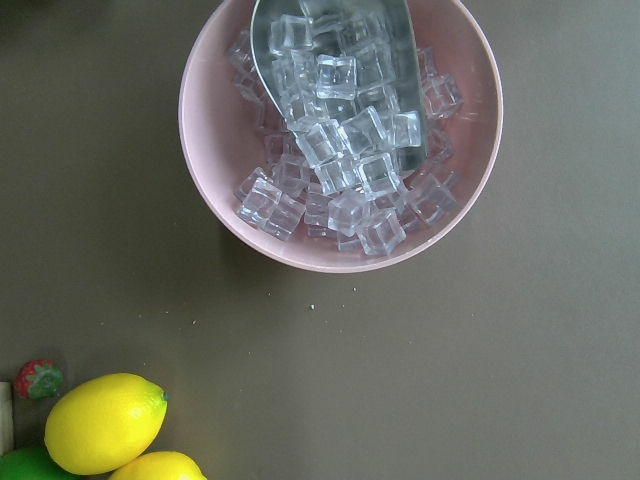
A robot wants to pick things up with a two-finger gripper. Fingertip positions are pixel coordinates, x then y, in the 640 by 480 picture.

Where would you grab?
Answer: [[36, 345], [61, 405]]

